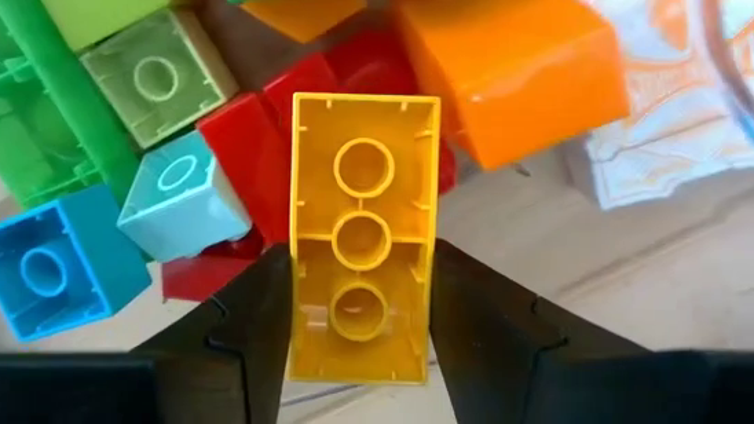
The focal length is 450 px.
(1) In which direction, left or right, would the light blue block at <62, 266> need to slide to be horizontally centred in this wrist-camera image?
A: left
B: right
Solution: B: right
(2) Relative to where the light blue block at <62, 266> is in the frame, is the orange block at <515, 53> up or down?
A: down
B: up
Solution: B: up
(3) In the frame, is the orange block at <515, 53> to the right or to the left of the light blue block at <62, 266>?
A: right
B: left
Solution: A: right
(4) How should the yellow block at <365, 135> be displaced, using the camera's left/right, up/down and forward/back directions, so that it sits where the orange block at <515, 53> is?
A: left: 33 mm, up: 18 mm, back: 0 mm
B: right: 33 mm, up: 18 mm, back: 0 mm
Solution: B: right: 33 mm, up: 18 mm, back: 0 mm
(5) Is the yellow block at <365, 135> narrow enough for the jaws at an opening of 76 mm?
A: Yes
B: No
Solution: A: Yes
